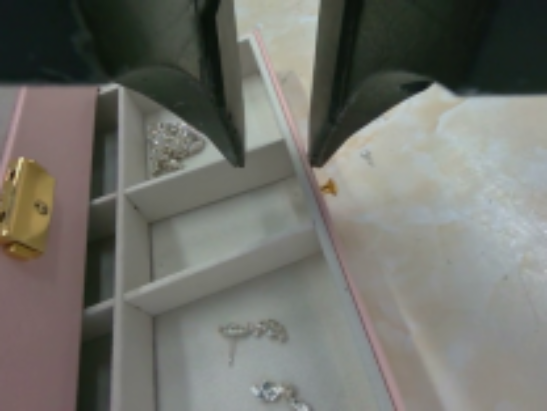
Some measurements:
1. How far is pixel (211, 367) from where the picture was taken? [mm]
Approximately 144 mm
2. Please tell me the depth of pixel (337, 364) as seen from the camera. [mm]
Approximately 134 mm
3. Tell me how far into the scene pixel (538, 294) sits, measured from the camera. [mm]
Approximately 127 mm
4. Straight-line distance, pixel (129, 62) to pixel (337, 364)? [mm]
Approximately 125 mm
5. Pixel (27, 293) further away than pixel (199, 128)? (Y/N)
Y
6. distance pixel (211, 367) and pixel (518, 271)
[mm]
Approximately 121 mm
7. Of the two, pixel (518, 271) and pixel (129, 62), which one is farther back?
Pixel (518, 271)
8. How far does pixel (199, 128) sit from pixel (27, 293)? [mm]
Approximately 84 mm
